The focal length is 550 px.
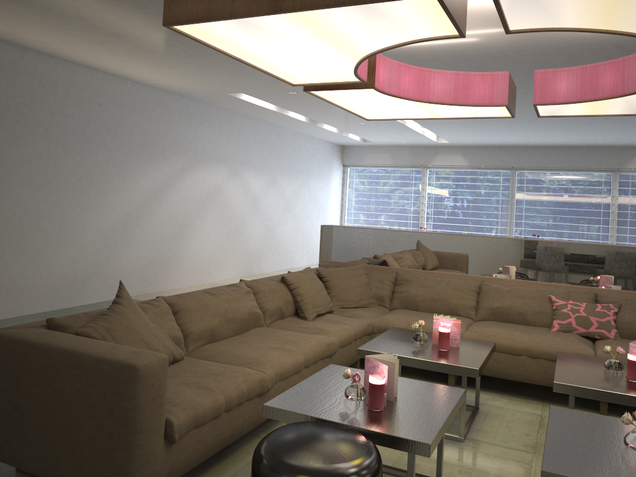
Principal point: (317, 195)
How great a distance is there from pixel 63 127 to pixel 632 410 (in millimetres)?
5380

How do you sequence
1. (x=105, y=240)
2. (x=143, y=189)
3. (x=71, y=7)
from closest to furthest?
1. (x=71, y=7)
2. (x=105, y=240)
3. (x=143, y=189)

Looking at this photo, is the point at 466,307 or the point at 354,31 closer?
the point at 354,31

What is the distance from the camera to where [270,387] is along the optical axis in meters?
2.65

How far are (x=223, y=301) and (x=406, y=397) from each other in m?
1.30

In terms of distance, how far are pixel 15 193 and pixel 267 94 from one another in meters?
2.98

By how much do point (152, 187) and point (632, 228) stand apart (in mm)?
8259

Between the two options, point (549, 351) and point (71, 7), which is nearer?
point (549, 351)

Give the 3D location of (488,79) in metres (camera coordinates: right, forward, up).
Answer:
(1.11, 3.59, 0.76)

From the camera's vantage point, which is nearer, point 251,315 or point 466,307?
point 251,315

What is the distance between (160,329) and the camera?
2.60 meters

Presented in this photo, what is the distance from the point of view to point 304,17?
209 cm

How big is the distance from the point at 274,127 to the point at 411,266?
5171 millimetres

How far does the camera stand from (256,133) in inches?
347

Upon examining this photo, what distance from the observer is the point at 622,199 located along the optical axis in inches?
389

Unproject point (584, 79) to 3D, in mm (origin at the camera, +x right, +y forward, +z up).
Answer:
(1603, 3300, 694)

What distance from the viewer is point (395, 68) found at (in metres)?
3.43

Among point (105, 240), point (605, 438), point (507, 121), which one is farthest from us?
point (507, 121)

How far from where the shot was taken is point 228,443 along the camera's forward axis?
2.38 meters

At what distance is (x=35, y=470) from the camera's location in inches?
80.3

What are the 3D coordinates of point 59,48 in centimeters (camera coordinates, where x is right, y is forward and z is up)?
(-237, 502, 135)

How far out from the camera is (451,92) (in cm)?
361

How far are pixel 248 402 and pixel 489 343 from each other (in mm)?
1592
